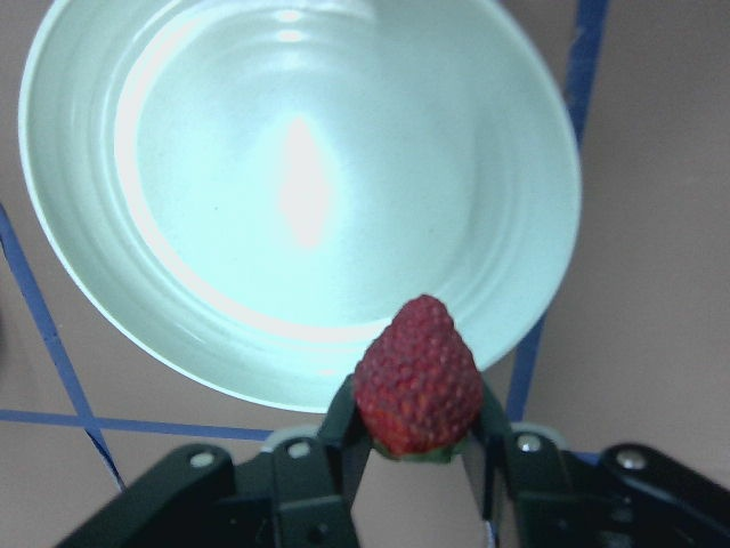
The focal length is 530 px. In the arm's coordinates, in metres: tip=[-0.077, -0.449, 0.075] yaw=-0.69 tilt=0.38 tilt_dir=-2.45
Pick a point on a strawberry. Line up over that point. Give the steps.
Strawberry: pixel (416, 379)
Going straight down, the gripper lands at: (418, 259)
Offset right in the picture ≈ 0.001 m
Offset up in the picture ≈ 0.024 m, ignoring height (the point only appears below the landing spot because of the viewpoint)
Picture right, in the arm's axes = (cos(yaw), sin(yaw)) = (cos(-0.69), sin(-0.69)) = (0.771, -0.637)
Picture up, in the arm's axes = (-sin(yaw), cos(yaw)) = (0.637, 0.771)
Move = offset right · picture right + offset up · picture up = 0.001 · (0.771, -0.637) + 0.024 · (0.637, 0.771) = (0.016, 0.018) m
Goal = tip + move = (-0.077, -0.449) + (0.016, 0.018) = (-0.061, -0.431) m
Distance to move = √(0.016² + 0.018²) = 0.024 m
Already lined up (within 0.02 m)? 0.024 ≥ 0.02, so no
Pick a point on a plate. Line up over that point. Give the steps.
Plate: pixel (257, 174)
Going straight down, the gripper lands at: (418, 259)
Offset right in the picture ≈ -0.065 m
Offset up in the picture ≈ 0.037 m
Picture right, in the arm's axes = (cos(yaw), sin(yaw)) = (cos(-0.69), sin(-0.69)) = (0.771, -0.637)
Picture up, in the arm's axes = (-sin(yaw), cos(yaw)) = (0.637, 0.771)
Move = offset right · picture right + offset up · picture up = -0.065 · (0.771, -0.637) + 0.037 · (0.637, 0.771) = (-0.027, 0.070) m
Goal = tip + move = (-0.077, -0.449) + (-0.027, 0.070) = (-0.104, -0.379) m
Distance to move = √((-0.027)² + 0.070²) = 0.075 m
Already lined up (within 0.02 m)? 0.075 ≥ 0.02, so no
